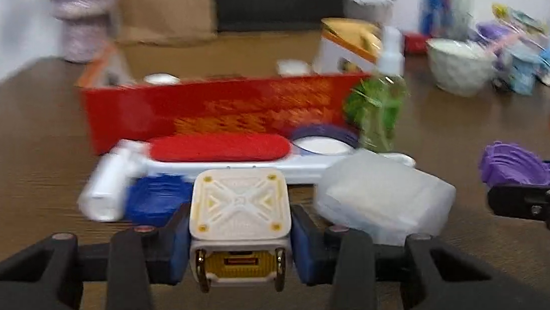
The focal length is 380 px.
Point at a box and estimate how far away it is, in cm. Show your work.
Location: (229, 90)
Opposite edges: (82, 101), (361, 72)
Apparent span = √((361 - 82)² + (101 - 72)²) = 281 px
Physical span ≈ 27.5 cm
Depth = focal length × physical span / apparent span = 380 × 27.5 / 281 = 37.2 cm
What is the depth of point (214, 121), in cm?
35.9
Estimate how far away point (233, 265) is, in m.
0.127
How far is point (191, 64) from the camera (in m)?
0.562
